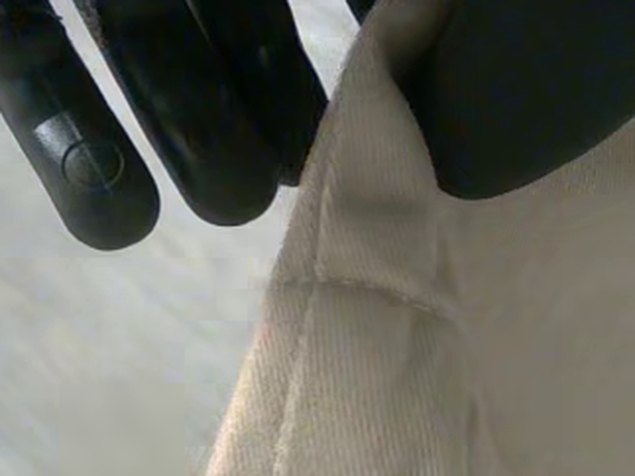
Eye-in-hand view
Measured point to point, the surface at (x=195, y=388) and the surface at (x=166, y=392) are 1.2 inches apart.
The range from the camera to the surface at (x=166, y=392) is 27.4 inches.
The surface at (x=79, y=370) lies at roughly 29.2 inches from the camera.
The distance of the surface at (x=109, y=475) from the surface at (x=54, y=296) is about 7.8 inches.
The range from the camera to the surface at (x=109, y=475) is 27.1 inches.
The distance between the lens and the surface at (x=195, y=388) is 27.1 inches.
